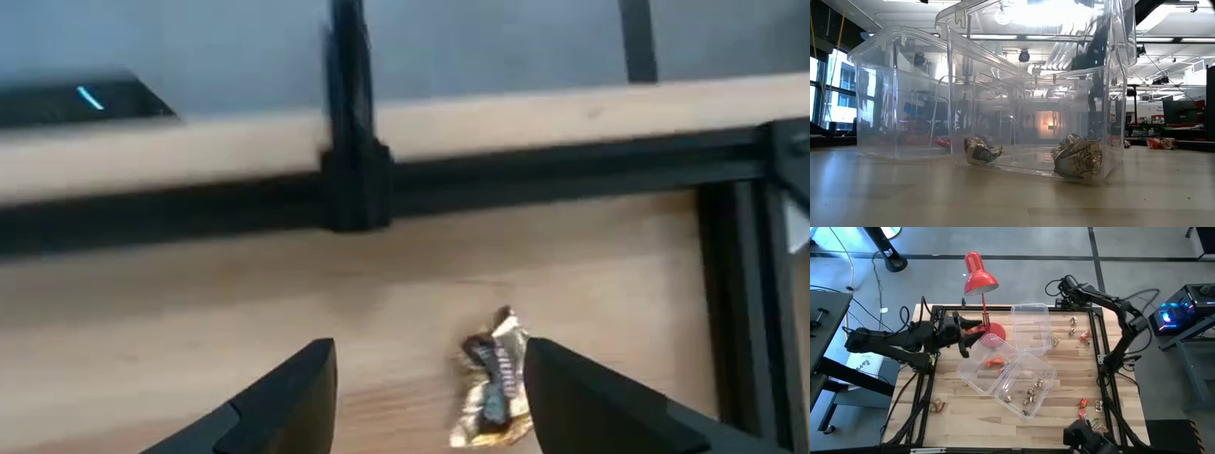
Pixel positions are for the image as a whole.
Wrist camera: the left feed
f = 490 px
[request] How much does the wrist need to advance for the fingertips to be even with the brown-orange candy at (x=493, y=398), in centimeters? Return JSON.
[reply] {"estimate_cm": 6.5}
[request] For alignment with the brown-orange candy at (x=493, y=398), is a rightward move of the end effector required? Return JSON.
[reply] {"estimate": true}
